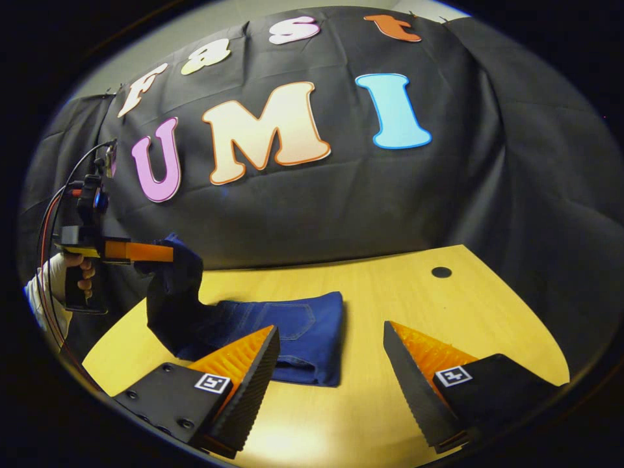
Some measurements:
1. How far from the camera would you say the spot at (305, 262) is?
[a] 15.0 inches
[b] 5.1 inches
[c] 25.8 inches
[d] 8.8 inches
c
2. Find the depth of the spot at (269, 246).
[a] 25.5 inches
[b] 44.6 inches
a
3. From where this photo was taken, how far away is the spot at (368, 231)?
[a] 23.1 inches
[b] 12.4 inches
a
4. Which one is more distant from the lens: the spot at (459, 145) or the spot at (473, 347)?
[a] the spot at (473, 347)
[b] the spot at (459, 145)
b
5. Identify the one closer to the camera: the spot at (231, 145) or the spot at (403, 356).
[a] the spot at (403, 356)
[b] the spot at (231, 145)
a
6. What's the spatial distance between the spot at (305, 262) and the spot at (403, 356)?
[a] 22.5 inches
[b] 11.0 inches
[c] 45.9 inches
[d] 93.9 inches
a
